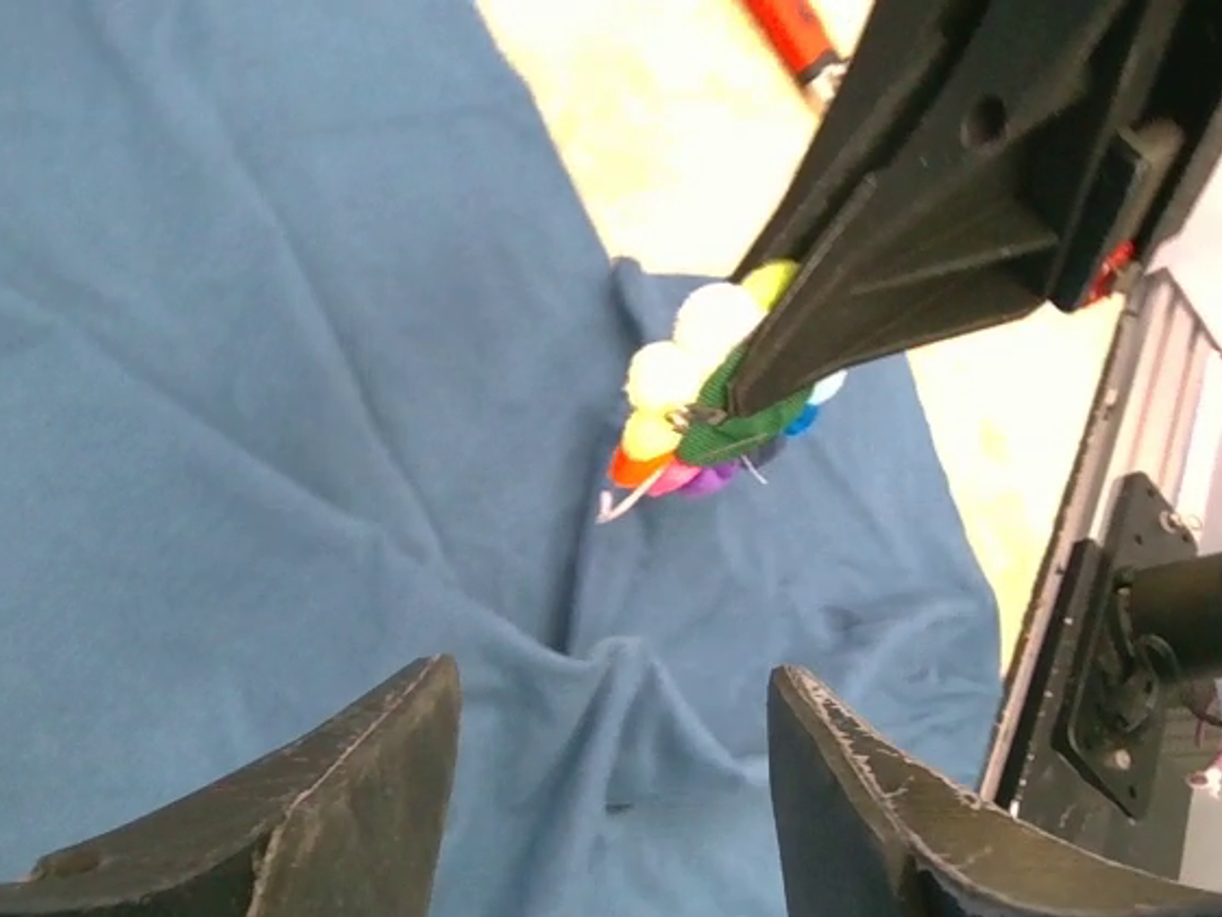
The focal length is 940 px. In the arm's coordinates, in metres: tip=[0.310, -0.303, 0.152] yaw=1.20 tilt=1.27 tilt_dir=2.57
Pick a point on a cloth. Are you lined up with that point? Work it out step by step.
Cloth: at (188, 325)
Going straight down, the gripper lands at: (350, 767)
Offset right in the image ~ -0.061 m
Offset up in the image ~ 0.114 m
Image right, in the arm's axes = (cos(yaw), sin(yaw)) = (cos(1.20), sin(1.20)) = (0.362, 0.932)
Image up, in the arm's axes = (-sin(yaw), cos(yaw)) = (-0.932, 0.362)
Move = offset right * image right + offset up * image up = -0.061 * (0.362, 0.932) + 0.114 * (-0.932, 0.362) = (-0.128, -0.016) m
Target = tip + move = (0.310, -0.303) + (-0.128, -0.016) = (0.182, -0.319) m
Length of the move = sqrt((-0.128)**2 + (-0.016)**2) = 0.129 m
Lined up (within 0.02 m)? 0.129 >= 0.02, so no
